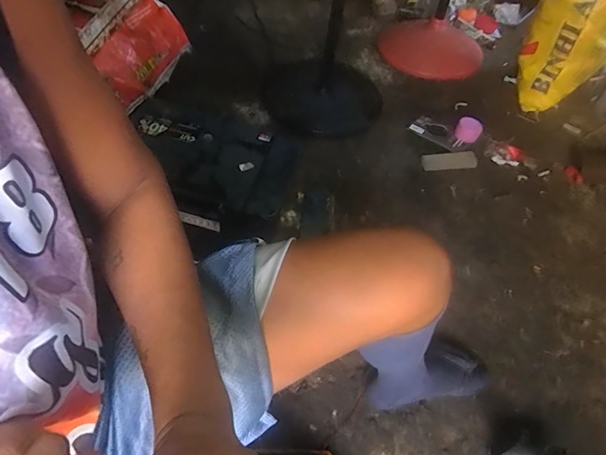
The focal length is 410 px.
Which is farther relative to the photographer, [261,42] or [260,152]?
[261,42]

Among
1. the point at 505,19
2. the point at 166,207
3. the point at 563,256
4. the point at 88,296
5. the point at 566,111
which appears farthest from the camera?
the point at 505,19

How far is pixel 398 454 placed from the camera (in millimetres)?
733

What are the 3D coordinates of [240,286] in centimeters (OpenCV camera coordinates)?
(-5.7, 5.4, 38.3)

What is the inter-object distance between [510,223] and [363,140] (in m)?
0.46

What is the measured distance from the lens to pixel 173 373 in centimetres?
27.8

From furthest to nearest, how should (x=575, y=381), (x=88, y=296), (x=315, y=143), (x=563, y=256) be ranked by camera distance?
(x=315, y=143) → (x=563, y=256) → (x=575, y=381) → (x=88, y=296)

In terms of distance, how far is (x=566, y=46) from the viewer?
121.4 centimetres

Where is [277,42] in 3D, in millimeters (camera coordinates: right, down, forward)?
(-94, -682, 1527)

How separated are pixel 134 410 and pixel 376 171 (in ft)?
3.02

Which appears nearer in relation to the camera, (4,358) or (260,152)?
(4,358)

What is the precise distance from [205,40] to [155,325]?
1440 mm

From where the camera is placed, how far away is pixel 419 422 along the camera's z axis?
0.77 metres

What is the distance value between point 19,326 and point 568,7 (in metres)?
1.48

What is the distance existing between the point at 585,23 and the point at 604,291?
0.76 meters

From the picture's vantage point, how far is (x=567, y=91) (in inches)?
51.01

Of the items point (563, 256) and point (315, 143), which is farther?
point (315, 143)

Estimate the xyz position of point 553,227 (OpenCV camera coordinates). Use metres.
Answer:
(0.650, 0.001, 1.074)

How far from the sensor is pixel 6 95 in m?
0.20

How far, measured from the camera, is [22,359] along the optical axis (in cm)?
23.3

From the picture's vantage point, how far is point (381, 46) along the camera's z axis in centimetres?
154.1

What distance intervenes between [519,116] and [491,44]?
46.2 centimetres

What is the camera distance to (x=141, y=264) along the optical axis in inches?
12.85
